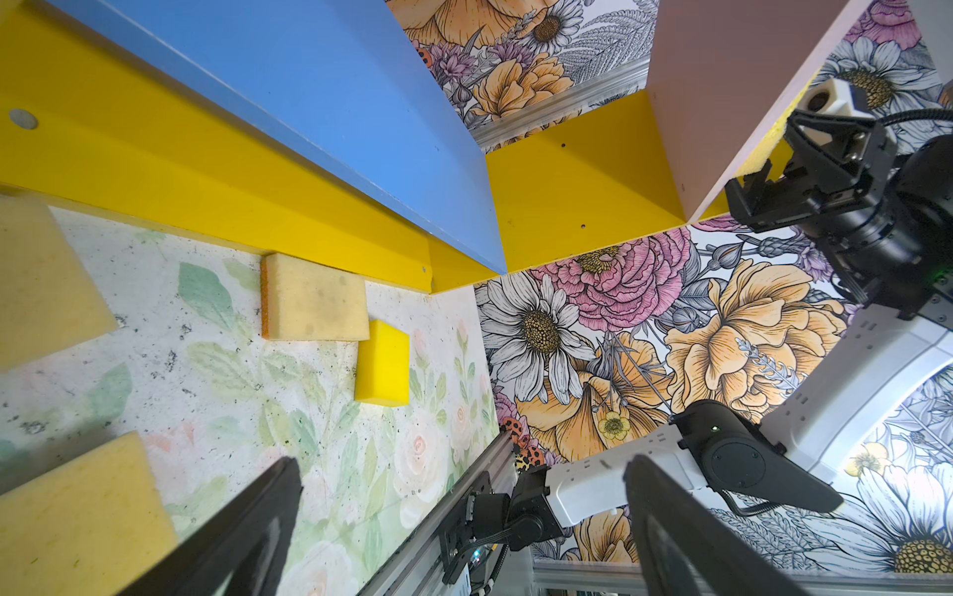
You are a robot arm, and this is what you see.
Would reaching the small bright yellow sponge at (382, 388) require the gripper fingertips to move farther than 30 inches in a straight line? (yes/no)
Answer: No.
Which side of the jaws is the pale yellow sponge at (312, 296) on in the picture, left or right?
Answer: left
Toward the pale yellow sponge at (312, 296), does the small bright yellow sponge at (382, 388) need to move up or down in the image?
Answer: up
